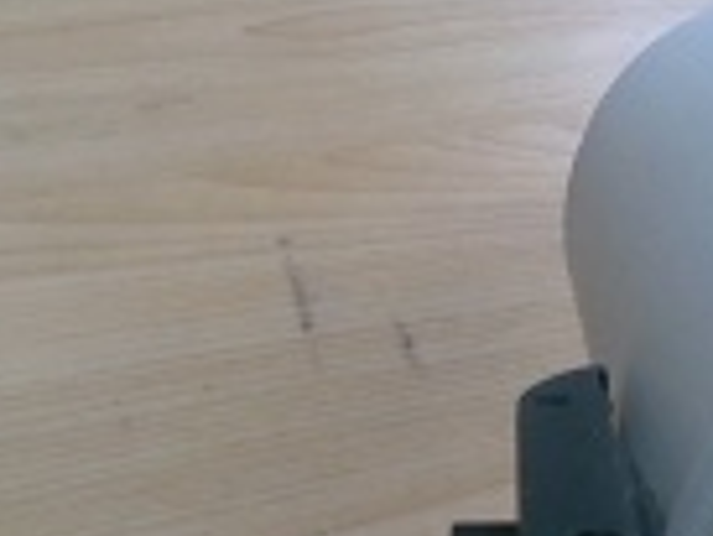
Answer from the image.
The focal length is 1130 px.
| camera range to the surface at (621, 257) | 0.134 metres |
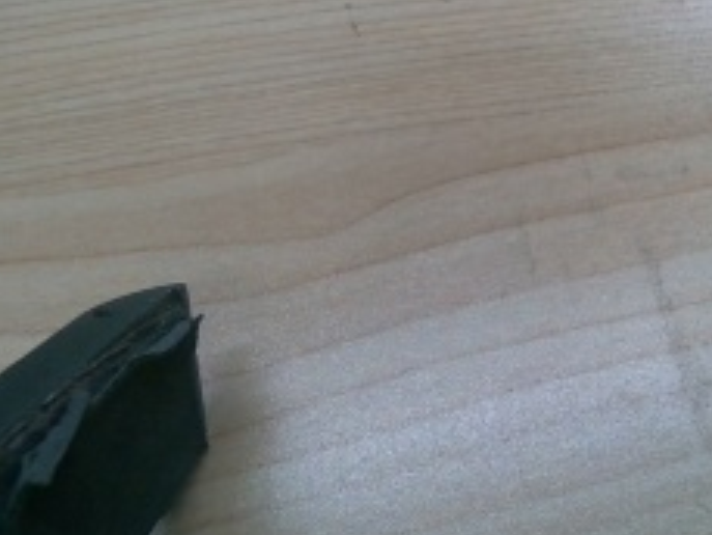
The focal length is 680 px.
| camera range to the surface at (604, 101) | 0.117 metres |
